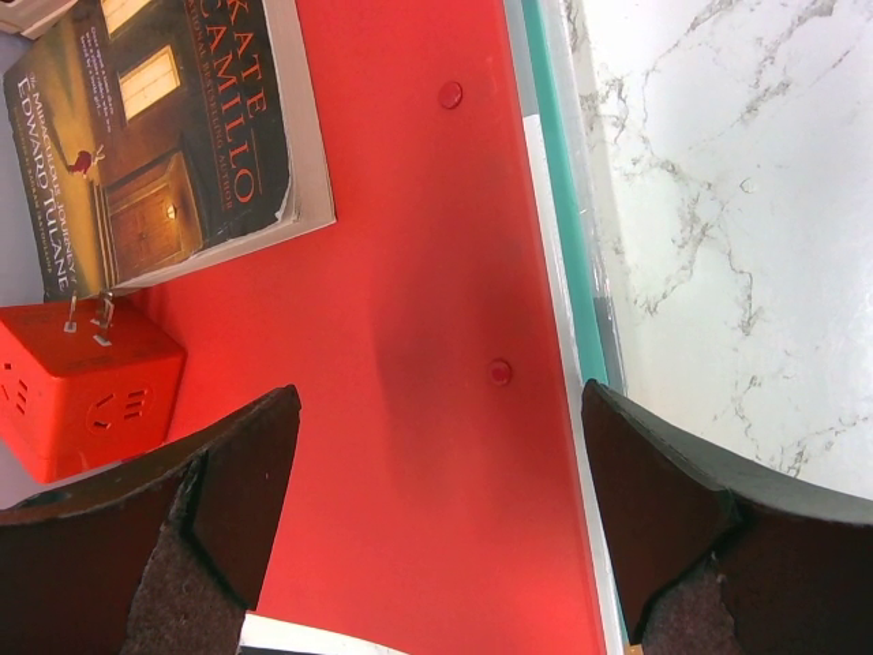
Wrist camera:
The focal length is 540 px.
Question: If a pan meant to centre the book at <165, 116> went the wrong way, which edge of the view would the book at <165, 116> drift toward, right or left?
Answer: left

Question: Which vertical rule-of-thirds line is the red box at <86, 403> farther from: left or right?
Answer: right

